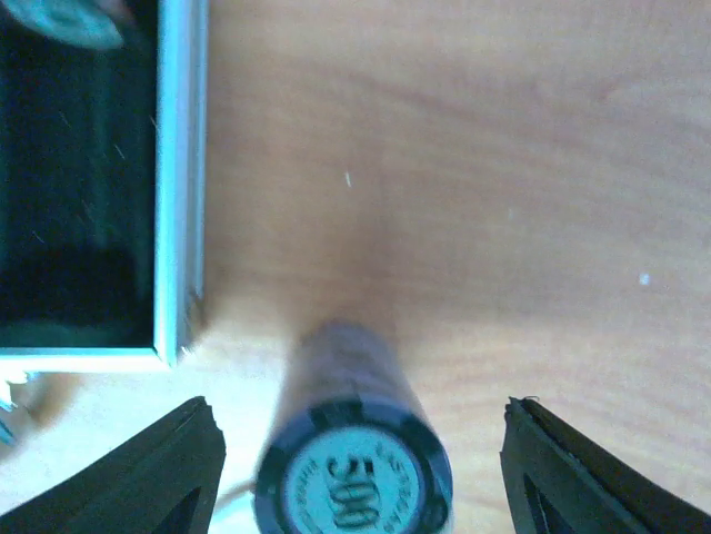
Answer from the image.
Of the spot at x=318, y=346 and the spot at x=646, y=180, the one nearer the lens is the spot at x=318, y=346.
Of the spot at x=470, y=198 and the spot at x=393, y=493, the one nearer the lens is the spot at x=393, y=493.
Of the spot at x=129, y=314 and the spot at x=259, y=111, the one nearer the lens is the spot at x=129, y=314.
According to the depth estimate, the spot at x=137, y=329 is 0.12 m from the camera.
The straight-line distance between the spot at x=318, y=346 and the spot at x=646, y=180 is 0.13 m.
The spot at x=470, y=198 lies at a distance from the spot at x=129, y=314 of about 0.12 m.
